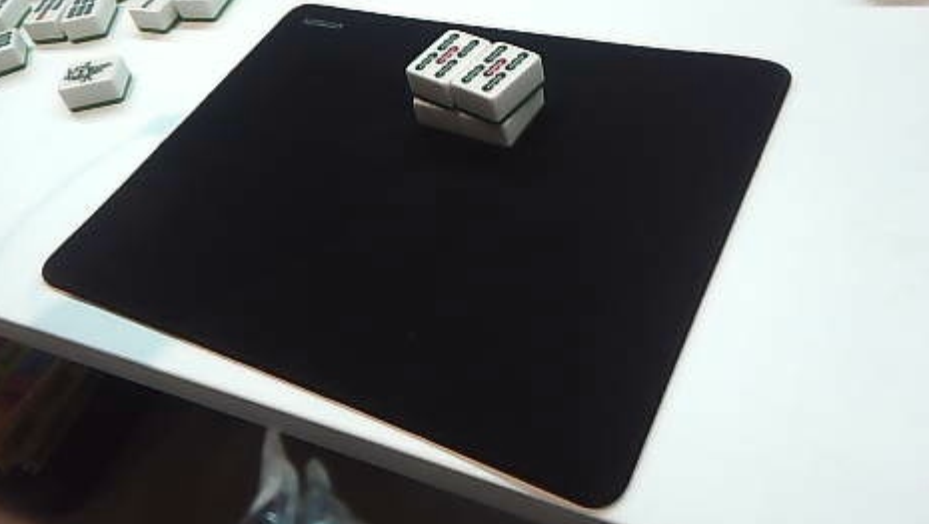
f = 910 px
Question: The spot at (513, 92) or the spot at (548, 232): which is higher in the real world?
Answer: The spot at (513, 92)

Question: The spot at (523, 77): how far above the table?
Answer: 4.2 centimetres

